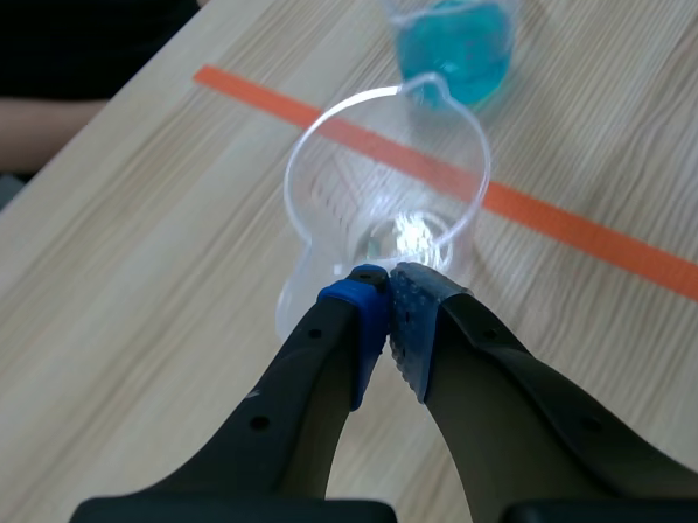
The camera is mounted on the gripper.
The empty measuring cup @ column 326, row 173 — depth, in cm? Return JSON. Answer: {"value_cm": 24.7}
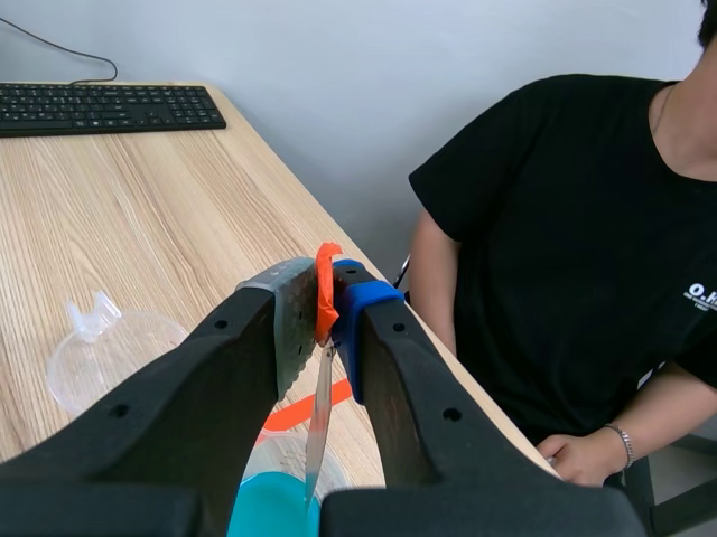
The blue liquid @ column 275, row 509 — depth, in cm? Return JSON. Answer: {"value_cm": 33.4}
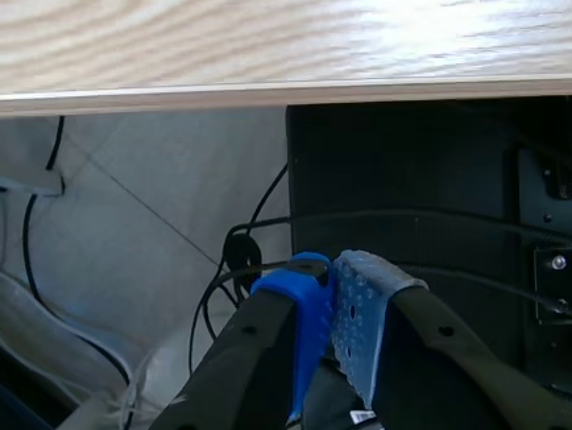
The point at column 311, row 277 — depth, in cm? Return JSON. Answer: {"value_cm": 10.9}
